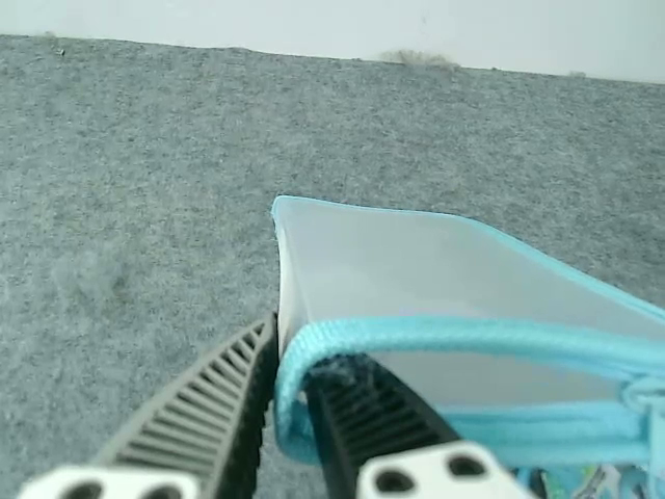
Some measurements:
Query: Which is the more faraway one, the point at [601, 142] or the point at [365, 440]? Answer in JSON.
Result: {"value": "point at [601, 142]"}
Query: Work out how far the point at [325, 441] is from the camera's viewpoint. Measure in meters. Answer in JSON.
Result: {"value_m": 0.094}
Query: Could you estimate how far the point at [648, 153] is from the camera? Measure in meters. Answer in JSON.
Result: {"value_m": 0.345}
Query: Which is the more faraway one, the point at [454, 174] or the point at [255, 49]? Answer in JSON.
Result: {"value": "point at [255, 49]"}
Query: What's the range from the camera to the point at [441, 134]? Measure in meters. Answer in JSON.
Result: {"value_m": 0.345}
